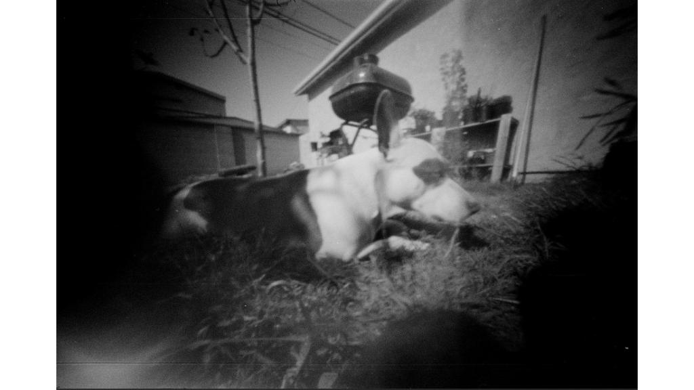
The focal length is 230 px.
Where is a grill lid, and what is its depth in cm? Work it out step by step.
Pixel: (368, 90)
Edges: (329, 95), (409, 85)
Apparent span = sqrt((409 - 329)**2 + (95 - 85)**2) = 81 px
Actual span ~ 46.0 cm
Distance = focal length * actual span / apparent span = 230 * 46.0 / 81 = 130.6 cm
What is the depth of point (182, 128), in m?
1.39
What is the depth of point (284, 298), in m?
1.20
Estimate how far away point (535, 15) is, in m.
1.19
